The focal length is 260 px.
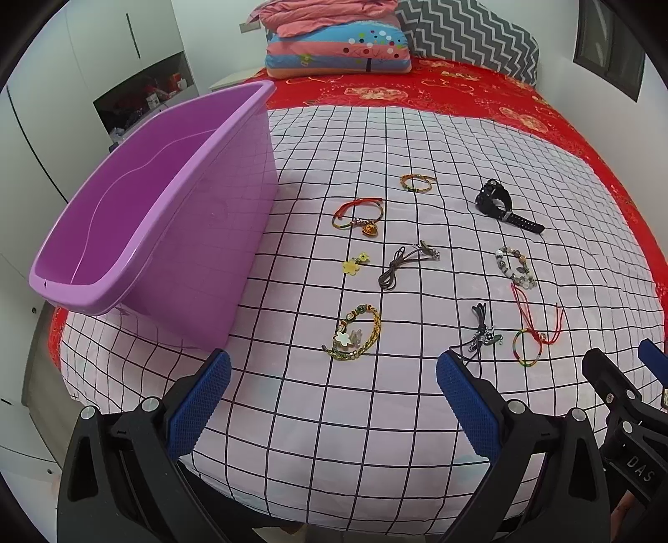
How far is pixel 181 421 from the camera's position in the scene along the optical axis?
0.204 feet

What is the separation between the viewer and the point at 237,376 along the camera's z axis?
0.253m

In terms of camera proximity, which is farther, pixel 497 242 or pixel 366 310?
pixel 497 242

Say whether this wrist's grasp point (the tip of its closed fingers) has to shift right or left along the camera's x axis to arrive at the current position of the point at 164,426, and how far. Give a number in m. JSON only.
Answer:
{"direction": "left", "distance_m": 0.053}

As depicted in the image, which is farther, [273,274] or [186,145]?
[186,145]

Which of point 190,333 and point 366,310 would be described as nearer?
point 190,333

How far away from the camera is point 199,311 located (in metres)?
0.209

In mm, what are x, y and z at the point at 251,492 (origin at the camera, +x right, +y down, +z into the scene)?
(-86, 220, 185)

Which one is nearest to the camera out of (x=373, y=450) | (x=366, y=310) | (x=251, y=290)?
(x=373, y=450)

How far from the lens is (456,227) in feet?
1.113

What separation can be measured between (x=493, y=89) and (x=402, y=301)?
4.235ft

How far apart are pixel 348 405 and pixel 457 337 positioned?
0.140m

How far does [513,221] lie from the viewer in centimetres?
33.9

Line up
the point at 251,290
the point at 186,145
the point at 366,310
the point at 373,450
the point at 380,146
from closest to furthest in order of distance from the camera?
the point at 373,450
the point at 366,310
the point at 251,290
the point at 186,145
the point at 380,146

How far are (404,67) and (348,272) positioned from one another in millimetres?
1051

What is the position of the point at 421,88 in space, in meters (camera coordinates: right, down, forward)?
(0.326, -0.719, 0.730)

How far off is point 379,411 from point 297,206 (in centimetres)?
30.5

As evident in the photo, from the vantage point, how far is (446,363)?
0.336 feet

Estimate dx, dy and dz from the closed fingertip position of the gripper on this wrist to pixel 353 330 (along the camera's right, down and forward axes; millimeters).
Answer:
(21, 21, 143)

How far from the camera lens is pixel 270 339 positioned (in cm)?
27.6

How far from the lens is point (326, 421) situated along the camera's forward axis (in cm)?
22.4

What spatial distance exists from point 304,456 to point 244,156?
0.321m

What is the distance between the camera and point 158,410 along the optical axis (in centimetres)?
6.0

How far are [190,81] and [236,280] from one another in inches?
96.23

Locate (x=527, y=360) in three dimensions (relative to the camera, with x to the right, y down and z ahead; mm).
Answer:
(233, 98, 232)

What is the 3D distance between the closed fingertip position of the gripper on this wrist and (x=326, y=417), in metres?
0.139

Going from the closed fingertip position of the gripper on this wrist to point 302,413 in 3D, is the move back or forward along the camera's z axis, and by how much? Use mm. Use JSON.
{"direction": "forward", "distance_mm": 98}
